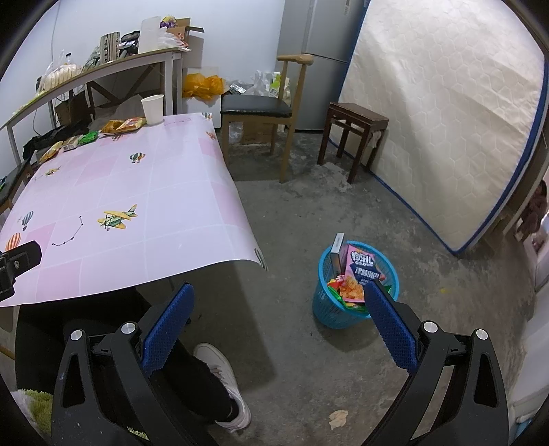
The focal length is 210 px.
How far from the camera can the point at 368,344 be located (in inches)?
22.88

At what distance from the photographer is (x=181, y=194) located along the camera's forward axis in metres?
0.27

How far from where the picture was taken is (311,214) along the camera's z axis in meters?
0.99

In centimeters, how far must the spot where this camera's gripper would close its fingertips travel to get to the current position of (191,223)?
15.1

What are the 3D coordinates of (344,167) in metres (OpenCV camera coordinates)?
(0.438, -0.424, 1.394)

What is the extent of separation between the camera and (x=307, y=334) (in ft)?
1.95

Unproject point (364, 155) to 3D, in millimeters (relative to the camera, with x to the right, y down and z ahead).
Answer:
(599, -523, 1378)

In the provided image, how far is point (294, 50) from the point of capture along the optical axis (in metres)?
1.29

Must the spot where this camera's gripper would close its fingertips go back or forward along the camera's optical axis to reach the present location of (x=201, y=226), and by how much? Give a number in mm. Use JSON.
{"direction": "forward", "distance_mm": 99}

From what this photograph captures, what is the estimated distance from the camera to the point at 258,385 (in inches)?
18.29

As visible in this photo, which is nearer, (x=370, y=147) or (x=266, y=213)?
(x=266, y=213)

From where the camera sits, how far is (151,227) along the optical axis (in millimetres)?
216

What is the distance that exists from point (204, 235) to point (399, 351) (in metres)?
0.21

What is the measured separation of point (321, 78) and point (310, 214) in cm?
125.2

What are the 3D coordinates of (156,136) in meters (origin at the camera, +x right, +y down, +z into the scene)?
(-0.301, -0.221, 0.411)

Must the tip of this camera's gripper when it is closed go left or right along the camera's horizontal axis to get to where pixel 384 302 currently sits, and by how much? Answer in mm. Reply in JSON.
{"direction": "right", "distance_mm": 48}

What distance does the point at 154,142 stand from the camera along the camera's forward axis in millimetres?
384

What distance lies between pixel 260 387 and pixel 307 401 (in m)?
0.14

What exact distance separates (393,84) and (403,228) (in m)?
0.94

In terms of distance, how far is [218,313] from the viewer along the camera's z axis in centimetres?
60.3

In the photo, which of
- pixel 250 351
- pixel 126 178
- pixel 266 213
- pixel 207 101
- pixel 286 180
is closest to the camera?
pixel 126 178

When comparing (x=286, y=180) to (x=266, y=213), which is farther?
(x=286, y=180)

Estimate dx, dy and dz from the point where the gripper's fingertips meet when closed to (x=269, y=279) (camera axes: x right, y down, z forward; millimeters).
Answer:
(-43, 143, 589)

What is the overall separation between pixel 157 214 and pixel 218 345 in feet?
1.54

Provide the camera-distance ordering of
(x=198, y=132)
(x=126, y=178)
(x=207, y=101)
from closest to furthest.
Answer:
(x=126, y=178) < (x=198, y=132) < (x=207, y=101)

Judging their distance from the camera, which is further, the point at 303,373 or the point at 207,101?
the point at 207,101

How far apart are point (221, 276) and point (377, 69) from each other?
5.212ft
